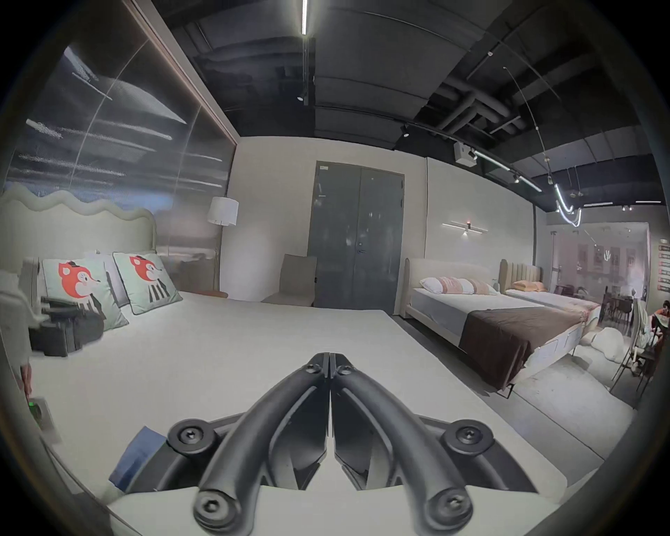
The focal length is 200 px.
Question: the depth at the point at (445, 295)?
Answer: Roughly 233.4 cm from the viewpoint.

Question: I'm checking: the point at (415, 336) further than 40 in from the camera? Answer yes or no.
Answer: Yes

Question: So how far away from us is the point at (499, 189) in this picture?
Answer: Around 316.4 cm.

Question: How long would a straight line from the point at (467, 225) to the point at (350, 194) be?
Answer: Around 225.7 cm.

